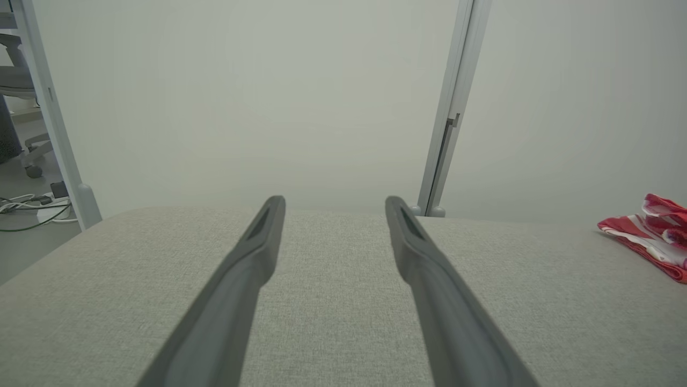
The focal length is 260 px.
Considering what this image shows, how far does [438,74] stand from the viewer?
61.9 centimetres

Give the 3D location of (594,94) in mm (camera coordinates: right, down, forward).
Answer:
(628, -226, 623)

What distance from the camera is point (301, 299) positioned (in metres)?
0.27

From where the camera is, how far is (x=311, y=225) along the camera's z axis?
16.01 inches

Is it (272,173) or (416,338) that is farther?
(272,173)

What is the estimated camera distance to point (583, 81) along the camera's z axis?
2.011 ft

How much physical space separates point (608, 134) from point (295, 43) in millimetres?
837

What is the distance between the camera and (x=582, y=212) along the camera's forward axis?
0.76 metres

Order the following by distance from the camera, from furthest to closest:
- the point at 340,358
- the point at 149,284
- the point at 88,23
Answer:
the point at 88,23
the point at 149,284
the point at 340,358

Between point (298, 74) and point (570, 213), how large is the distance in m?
0.88

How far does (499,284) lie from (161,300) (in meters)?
0.36

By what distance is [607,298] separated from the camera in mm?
285

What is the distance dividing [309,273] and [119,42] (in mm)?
734

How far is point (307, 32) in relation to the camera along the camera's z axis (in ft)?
1.94

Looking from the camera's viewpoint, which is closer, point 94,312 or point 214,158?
point 94,312

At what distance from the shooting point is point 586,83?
0.61 meters

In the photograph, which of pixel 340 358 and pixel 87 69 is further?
pixel 87 69

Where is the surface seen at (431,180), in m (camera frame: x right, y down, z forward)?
(0.253, -0.014, 0.740)

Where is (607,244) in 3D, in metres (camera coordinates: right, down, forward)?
(0.430, 0.095, 0.406)

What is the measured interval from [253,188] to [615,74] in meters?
0.98

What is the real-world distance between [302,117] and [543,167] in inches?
26.31

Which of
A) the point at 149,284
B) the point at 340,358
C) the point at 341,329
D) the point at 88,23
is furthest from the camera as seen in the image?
the point at 88,23

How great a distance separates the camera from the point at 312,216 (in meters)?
0.43
